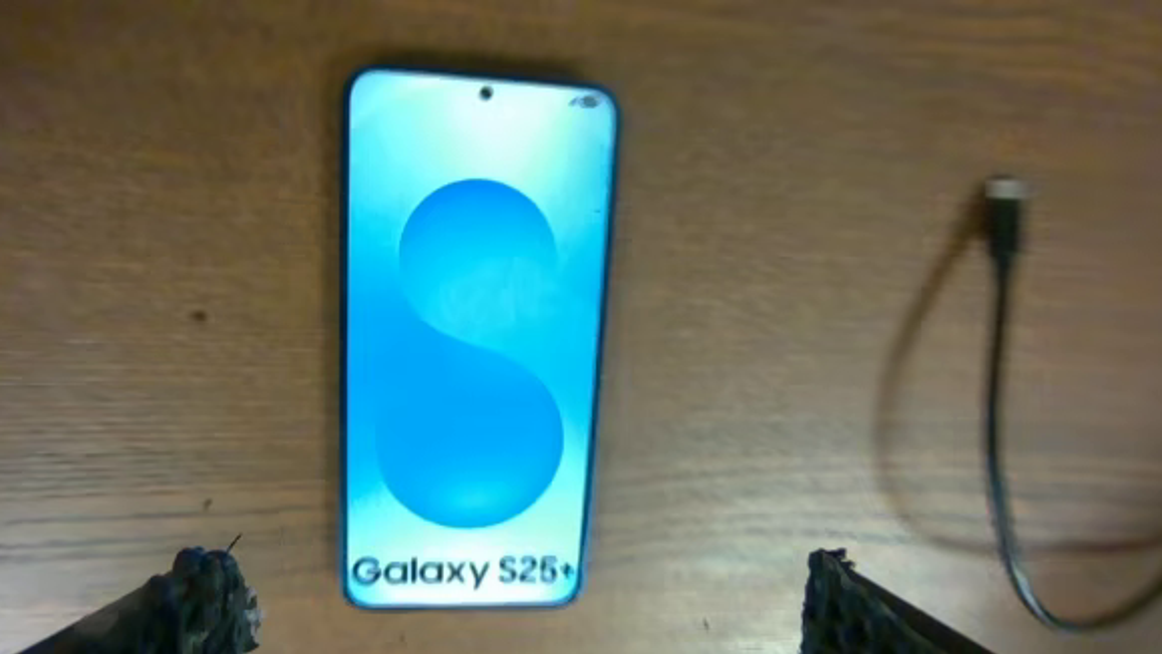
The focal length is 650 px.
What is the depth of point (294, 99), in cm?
17.8
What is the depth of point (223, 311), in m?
0.186
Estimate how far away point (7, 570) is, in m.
0.191
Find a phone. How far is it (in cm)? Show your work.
Location: (480, 153)
Edges: (477, 605), (481, 78)
Size in pixels = sqrt((481 - 477)^2 + (605 - 78)^2) = 527 px
True size ≈ 15.7 cm
Depth = focal length * true size / size in pixels = 650 * 15.7 / 527 = 19.4 cm
